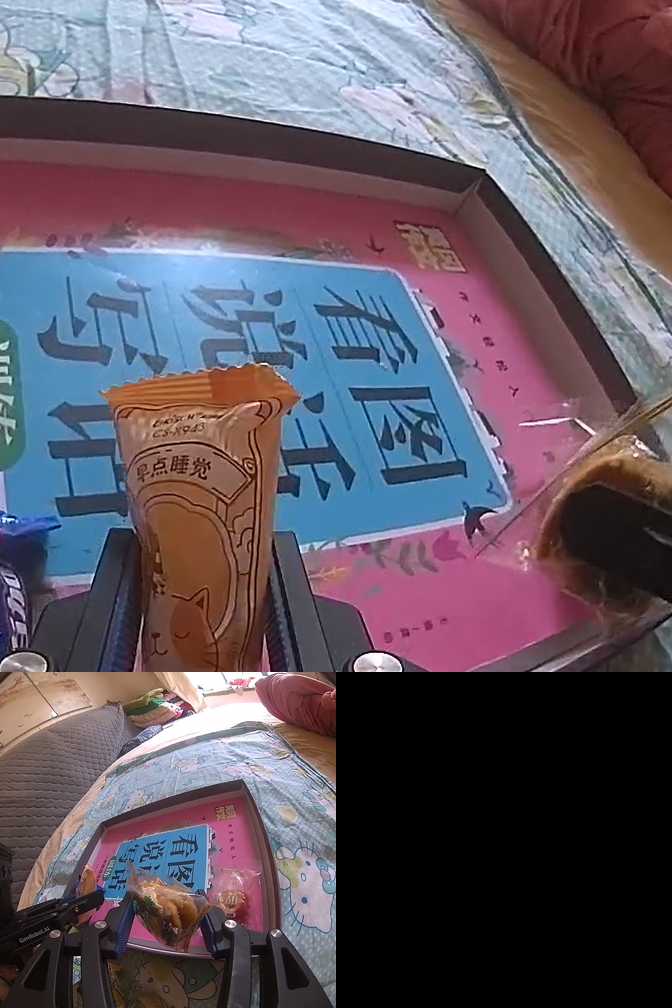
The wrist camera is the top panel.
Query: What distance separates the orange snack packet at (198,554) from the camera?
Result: Roughly 0.097m.
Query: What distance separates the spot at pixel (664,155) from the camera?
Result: Roughly 0.667m.
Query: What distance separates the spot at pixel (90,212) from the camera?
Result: Roughly 0.210m.
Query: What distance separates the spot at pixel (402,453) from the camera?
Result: Roughly 0.205m.
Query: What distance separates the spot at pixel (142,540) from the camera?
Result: Roughly 0.101m.
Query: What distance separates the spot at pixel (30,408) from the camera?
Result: Roughly 0.153m.
